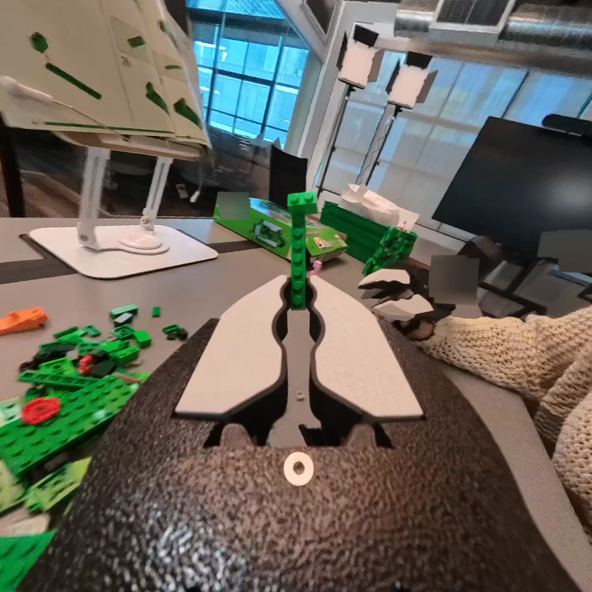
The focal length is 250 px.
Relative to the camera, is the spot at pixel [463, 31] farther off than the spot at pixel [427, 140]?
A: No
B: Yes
A
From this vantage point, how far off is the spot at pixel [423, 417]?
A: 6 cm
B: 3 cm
A
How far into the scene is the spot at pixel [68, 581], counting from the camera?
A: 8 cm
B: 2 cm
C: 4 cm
C
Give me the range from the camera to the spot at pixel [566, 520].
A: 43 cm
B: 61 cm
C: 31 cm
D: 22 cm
D
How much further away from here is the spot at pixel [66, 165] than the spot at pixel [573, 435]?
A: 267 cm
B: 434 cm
A
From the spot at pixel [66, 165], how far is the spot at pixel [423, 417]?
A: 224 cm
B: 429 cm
B
